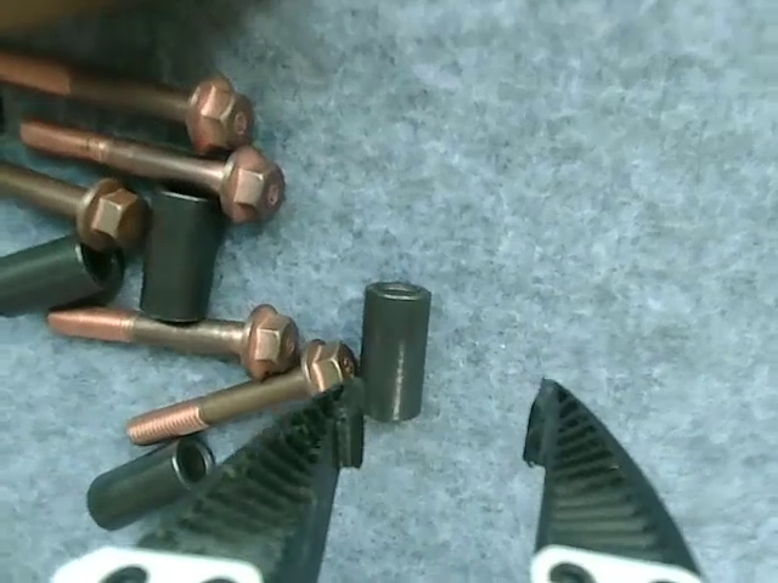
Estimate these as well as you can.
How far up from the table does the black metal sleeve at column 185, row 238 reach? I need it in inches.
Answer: 0.6 inches
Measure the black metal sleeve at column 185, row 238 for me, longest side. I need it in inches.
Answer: 1.4 inches
